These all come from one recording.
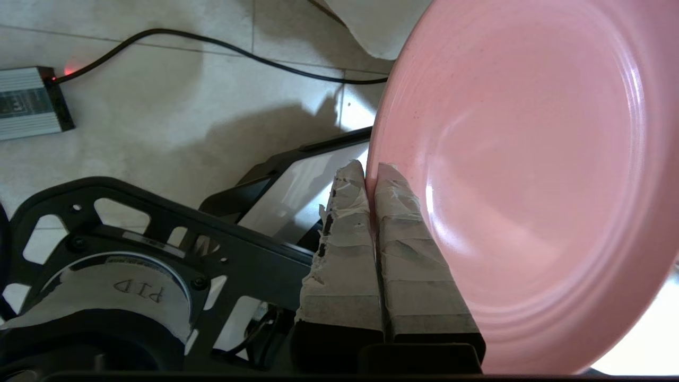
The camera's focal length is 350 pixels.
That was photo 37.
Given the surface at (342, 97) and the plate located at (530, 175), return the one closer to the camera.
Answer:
the plate located at (530, 175)
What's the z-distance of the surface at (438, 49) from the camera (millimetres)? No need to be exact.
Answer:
138 mm
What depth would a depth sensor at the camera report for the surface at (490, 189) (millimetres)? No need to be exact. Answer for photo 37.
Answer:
172 mm
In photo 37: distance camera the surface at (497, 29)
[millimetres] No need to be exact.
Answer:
149 mm
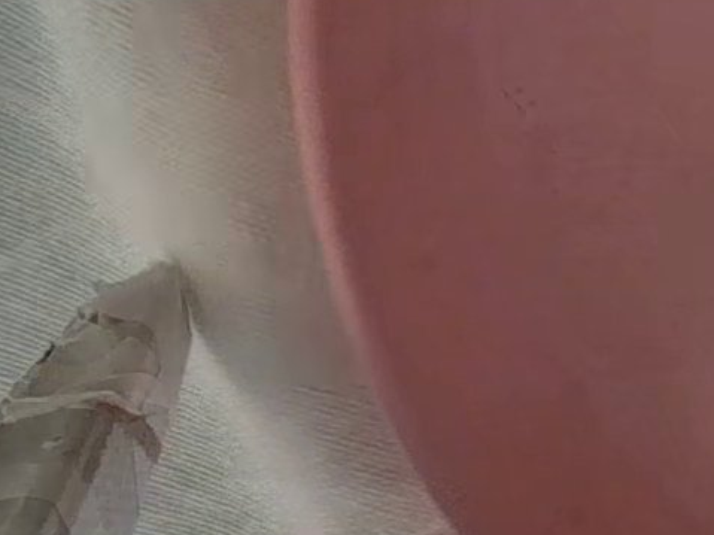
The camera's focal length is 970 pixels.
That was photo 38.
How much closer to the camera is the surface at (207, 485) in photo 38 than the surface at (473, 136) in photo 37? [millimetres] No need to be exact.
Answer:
22 mm
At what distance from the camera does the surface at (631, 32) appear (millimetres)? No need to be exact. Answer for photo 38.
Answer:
126 mm
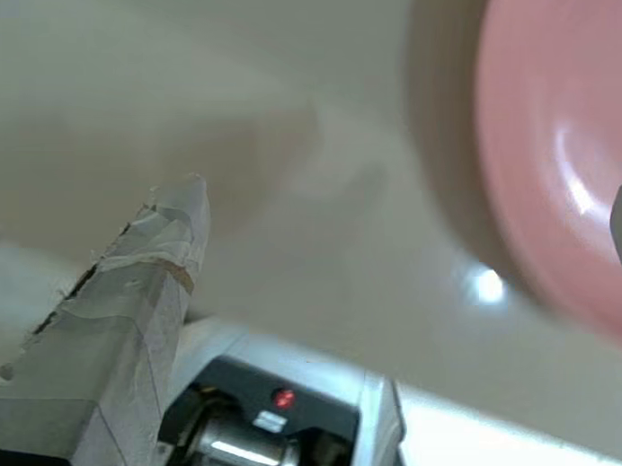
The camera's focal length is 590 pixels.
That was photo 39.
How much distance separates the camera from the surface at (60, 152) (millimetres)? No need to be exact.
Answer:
186 mm
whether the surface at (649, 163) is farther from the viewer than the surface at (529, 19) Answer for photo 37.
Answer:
yes
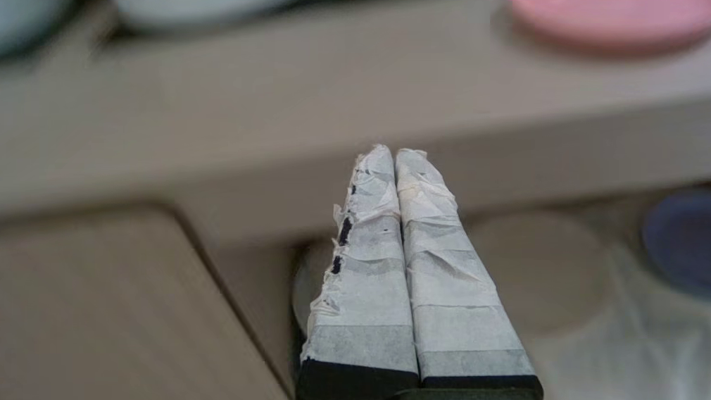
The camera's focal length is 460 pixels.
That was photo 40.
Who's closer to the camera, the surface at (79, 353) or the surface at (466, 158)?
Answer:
the surface at (466, 158)
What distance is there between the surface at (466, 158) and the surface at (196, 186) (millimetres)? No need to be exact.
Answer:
220 mm
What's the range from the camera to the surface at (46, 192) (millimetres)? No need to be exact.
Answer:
378 mm
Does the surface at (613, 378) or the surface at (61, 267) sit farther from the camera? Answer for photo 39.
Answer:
the surface at (613, 378)
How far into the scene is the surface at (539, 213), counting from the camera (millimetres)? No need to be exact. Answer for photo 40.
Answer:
785 mm
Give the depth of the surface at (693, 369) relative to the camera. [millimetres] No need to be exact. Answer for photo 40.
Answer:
662 mm
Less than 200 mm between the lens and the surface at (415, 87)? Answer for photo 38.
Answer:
yes
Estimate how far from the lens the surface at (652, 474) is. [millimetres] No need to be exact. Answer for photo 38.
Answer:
128 mm
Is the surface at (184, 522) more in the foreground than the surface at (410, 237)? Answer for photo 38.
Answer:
no
